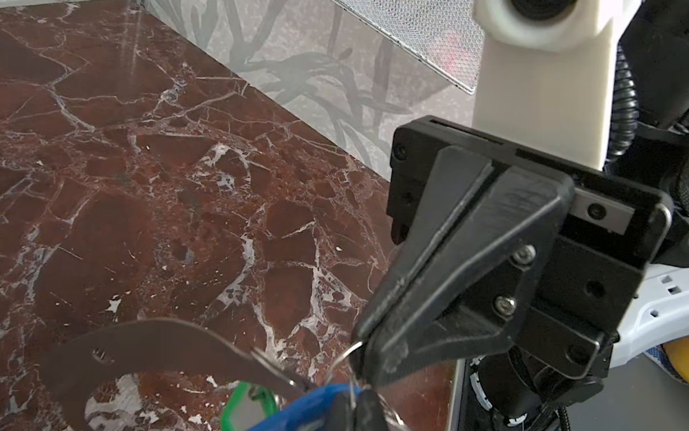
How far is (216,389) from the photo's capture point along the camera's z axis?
0.323 m

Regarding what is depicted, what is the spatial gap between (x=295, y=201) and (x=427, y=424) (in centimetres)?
28.3

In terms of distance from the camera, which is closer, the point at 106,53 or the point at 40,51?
the point at 40,51

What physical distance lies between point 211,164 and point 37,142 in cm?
17.0

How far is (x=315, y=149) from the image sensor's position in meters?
0.610

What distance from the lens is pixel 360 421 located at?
8.3 centimetres

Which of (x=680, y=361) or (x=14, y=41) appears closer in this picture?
(x=14, y=41)

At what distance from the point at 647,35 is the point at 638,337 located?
259 millimetres

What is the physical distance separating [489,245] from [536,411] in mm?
383

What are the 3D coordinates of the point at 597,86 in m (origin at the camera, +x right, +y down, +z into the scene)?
(0.081, -0.039, 0.119)

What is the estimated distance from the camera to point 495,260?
11.7cm

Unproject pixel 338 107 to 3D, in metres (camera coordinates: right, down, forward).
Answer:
(-0.010, -0.182, 0.687)

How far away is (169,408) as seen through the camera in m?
0.300

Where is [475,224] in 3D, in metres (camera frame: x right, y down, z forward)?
(0.041, 0.002, 0.120)

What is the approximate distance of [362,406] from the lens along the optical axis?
0.289ft

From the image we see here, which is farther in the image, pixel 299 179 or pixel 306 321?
pixel 299 179

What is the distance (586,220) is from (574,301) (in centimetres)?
2.9

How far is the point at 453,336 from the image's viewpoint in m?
0.130

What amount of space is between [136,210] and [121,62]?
261 mm

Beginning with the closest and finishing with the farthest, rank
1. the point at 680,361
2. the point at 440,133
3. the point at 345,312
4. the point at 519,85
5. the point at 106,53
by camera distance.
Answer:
the point at 519,85
the point at 440,133
the point at 345,312
the point at 106,53
the point at 680,361

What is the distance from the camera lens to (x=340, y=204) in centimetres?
54.7

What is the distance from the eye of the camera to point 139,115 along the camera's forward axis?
48.6cm

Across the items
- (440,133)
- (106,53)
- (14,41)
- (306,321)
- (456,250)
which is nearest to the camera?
(456,250)
